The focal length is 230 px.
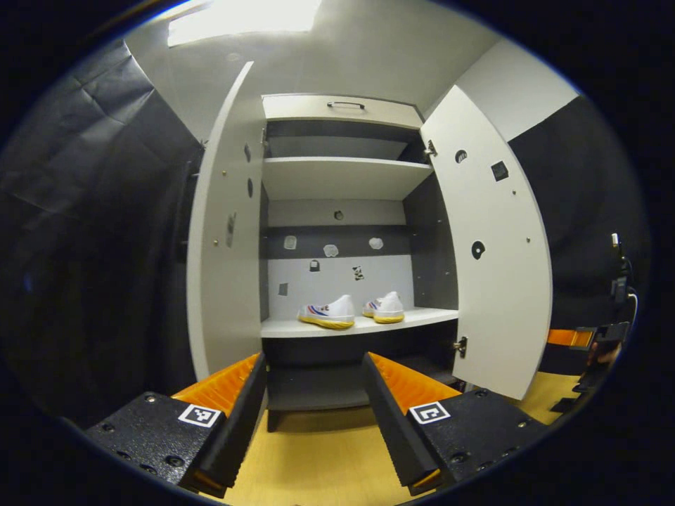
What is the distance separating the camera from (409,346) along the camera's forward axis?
67.8cm

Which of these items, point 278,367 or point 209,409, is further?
point 278,367

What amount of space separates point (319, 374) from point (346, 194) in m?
0.628

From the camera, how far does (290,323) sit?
0.509 m

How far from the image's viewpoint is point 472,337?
1.266ft

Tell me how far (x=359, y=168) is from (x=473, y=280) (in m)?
0.411

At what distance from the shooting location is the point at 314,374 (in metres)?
0.539

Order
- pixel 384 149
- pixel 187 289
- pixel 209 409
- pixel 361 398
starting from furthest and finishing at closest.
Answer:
pixel 384 149
pixel 361 398
pixel 187 289
pixel 209 409

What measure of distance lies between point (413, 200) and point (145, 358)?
105.2 centimetres

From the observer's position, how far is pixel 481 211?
1.254ft

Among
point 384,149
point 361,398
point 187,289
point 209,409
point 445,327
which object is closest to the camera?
point 209,409

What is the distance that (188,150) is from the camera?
82.1cm

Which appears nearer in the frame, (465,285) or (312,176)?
(465,285)

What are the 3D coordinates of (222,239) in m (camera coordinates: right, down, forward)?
(-0.126, -0.017, 0.225)

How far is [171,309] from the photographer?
2.087 ft

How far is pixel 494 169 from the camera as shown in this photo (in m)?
0.319

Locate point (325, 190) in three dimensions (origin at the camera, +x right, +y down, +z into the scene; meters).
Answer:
(-0.033, -0.221, 0.681)

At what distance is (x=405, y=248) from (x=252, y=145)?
23.85 inches

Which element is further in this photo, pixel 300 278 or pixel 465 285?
pixel 300 278

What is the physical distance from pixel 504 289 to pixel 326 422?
21.30 inches

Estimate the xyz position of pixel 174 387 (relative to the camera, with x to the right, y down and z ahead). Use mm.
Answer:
(-567, 559, 510)

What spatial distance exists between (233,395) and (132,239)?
69.3 centimetres

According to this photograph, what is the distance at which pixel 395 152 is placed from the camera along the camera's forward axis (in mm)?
700
